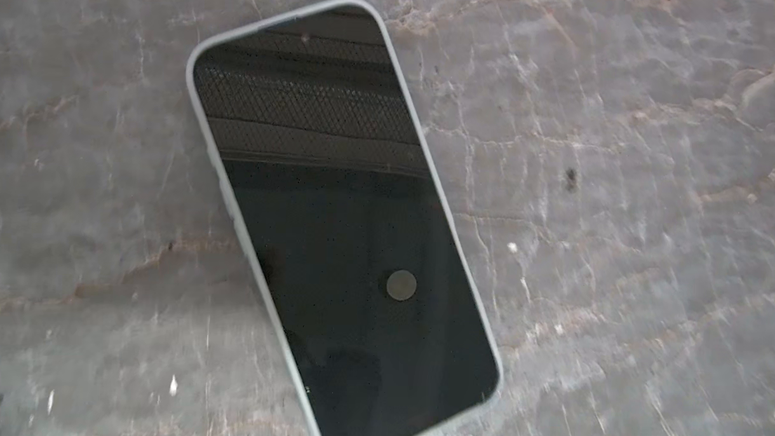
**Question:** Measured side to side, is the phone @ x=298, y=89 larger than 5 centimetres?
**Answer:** Yes.

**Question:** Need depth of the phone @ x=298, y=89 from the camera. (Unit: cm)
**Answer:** 15.4 centimetres.

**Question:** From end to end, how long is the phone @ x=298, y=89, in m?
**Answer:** 0.154 metres.

